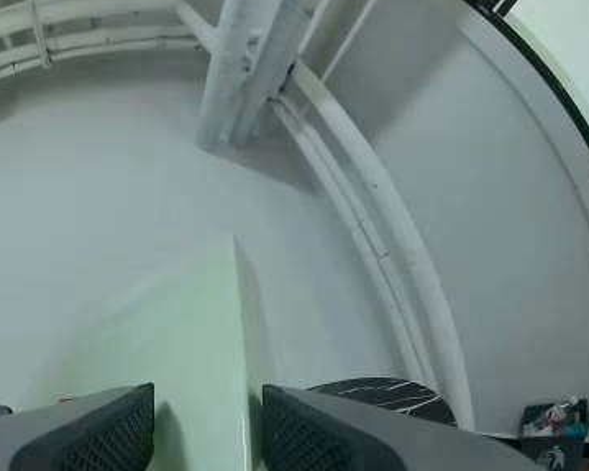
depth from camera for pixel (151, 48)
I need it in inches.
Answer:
43.7 inches.
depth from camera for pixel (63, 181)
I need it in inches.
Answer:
31.2 inches.
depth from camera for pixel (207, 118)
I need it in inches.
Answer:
42.3 inches.
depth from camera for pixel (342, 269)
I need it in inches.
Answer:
52.2 inches.
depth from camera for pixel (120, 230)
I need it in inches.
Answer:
33.5 inches.
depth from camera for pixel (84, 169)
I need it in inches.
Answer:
34.0 inches.
